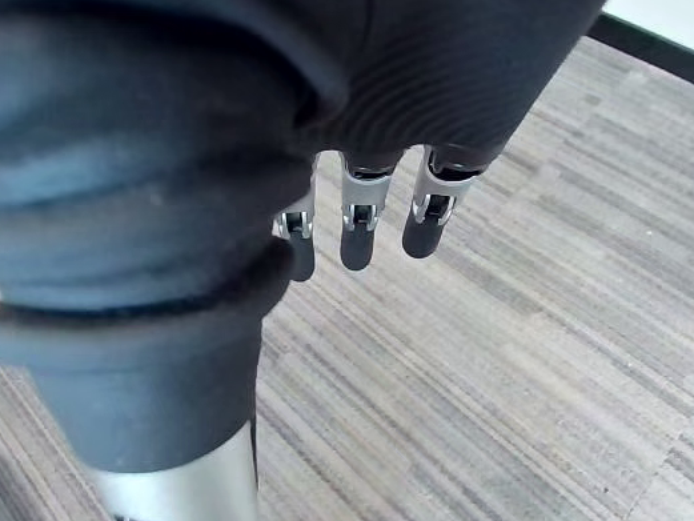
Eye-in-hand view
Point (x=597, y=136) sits 701 mm from the camera.
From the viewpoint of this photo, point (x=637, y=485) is 457 mm away.
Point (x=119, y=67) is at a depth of 41 mm.
